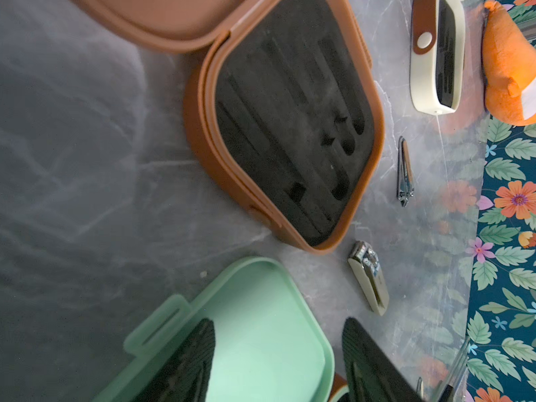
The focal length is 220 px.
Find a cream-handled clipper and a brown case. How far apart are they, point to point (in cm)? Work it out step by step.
Cream-handled clipper: at (363, 261), depth ≈ 16.7 cm
Brown case: at (169, 25), depth ≈ 6.5 cm
Gap across the image ≈ 12.9 cm
Depth gap = 16.7 - 6.5 = 10.2 cm
Distance = sqrt(gap across the image^2 + depth gap^2) = sqrt(12.9^2 + 10.2^2) = 16.4 cm
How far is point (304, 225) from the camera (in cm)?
11.2
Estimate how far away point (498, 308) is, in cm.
56.7
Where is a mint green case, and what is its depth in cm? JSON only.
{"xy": [274, 362], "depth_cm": 12.2}
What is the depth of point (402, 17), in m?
0.19
